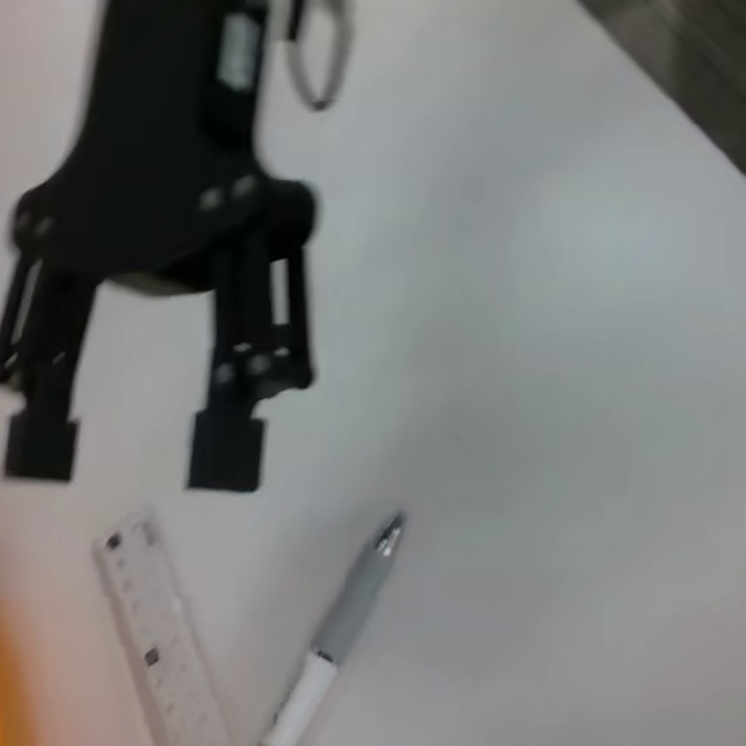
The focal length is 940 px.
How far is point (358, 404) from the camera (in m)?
0.359
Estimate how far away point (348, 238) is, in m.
0.388
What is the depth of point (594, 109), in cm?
37.2
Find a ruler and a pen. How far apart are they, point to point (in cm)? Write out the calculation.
Ruler: at (160, 637), depth ≈ 35.2 cm
Pen: at (348, 625), depth ≈ 32.1 cm
Offset across the image ≈ 7.0 cm
Depth offset = 35.2 − 32.1 = 3.1 cm
Straight-line distance = √(offset across the image² + depth offset²) = √(7.0² + 3.1²) = 7.7 cm
